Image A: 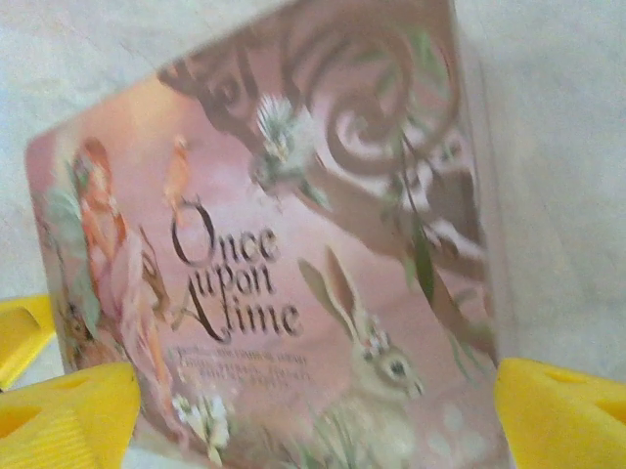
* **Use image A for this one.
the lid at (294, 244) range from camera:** 0.133 meters
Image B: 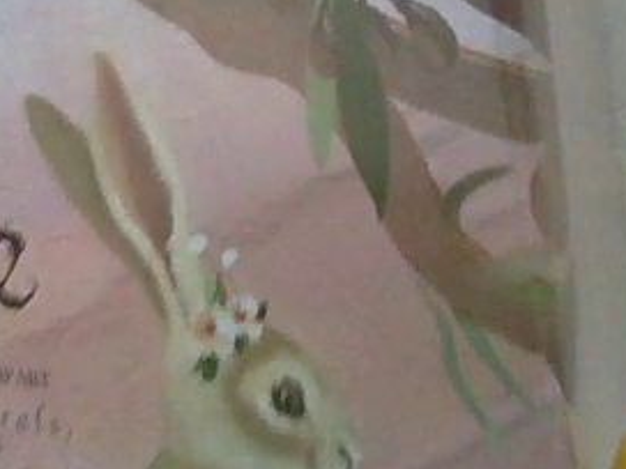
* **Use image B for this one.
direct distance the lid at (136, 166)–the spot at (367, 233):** 0.028 meters
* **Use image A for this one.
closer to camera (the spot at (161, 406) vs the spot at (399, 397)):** the spot at (399, 397)
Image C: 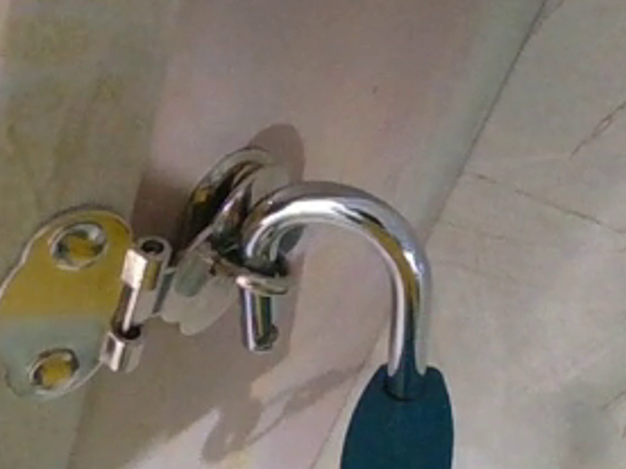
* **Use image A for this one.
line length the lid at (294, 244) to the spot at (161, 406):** 0.118 meters
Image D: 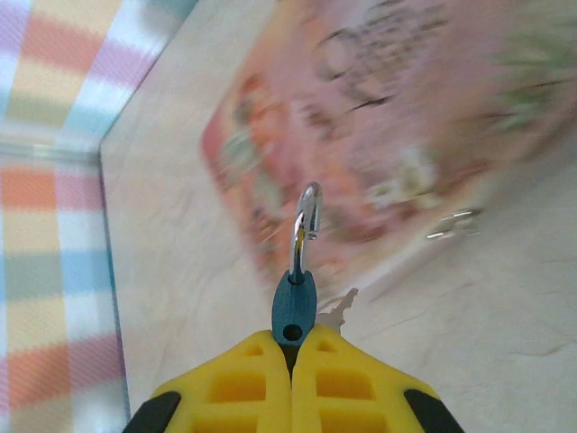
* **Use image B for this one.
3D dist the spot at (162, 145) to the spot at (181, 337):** 0.022 meters
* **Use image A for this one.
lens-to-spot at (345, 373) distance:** 0.130 meters
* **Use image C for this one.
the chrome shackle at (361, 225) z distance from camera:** 0.087 meters
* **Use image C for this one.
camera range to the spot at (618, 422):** 0.134 meters
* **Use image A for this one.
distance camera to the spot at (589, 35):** 0.150 meters
